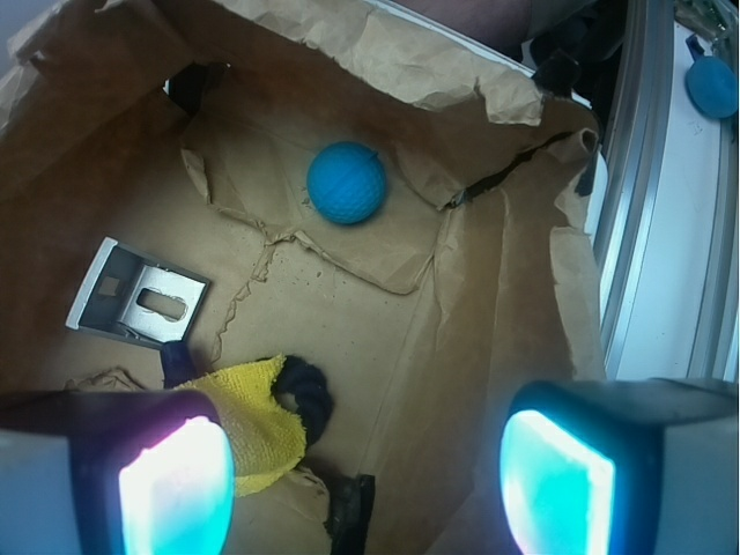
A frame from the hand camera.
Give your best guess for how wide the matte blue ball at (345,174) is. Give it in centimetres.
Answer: My estimate is 3.9 cm.
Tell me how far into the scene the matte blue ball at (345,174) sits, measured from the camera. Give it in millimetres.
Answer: That's 187 mm.
